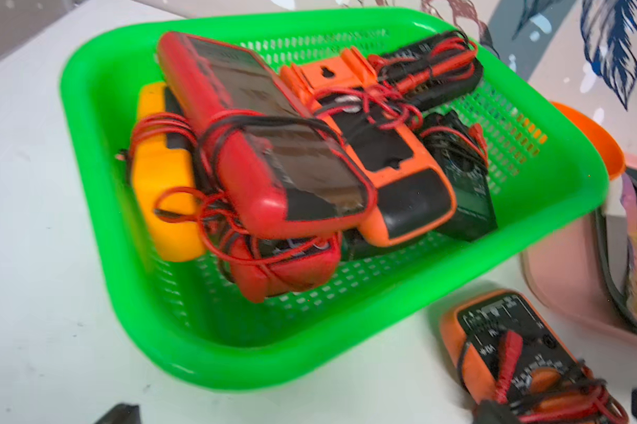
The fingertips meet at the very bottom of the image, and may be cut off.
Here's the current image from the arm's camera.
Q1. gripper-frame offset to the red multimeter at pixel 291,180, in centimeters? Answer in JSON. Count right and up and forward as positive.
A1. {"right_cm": -0.8, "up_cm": 2.3, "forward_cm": 10.5}

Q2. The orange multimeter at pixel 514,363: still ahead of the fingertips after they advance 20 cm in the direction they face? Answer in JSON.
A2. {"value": false}

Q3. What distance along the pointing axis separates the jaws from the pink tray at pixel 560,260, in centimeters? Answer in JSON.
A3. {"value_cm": 22.6}

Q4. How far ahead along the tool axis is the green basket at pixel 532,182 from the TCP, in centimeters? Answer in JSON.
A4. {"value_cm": 24.6}

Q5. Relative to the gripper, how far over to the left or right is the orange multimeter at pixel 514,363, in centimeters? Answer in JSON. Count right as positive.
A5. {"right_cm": 13.3}

